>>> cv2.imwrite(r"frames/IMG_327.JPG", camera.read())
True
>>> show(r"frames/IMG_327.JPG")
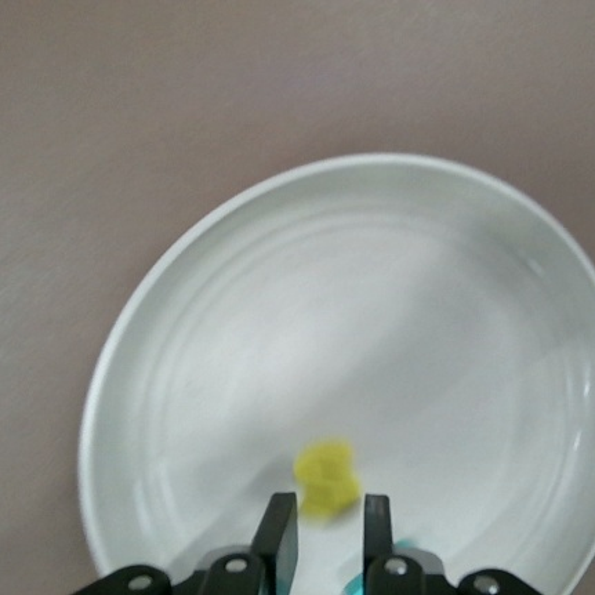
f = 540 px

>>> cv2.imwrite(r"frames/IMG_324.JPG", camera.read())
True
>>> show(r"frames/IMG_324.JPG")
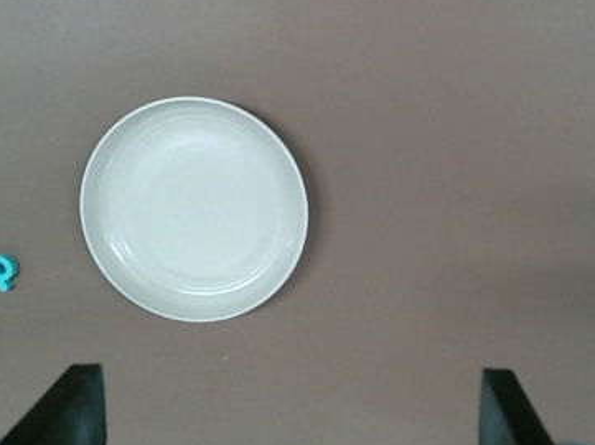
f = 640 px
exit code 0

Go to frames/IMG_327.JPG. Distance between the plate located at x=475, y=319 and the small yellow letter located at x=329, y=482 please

Approx. 0.084 metres

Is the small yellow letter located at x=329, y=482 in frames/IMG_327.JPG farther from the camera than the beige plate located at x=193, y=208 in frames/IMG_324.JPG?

No

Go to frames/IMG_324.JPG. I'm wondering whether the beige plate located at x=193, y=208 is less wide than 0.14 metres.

No

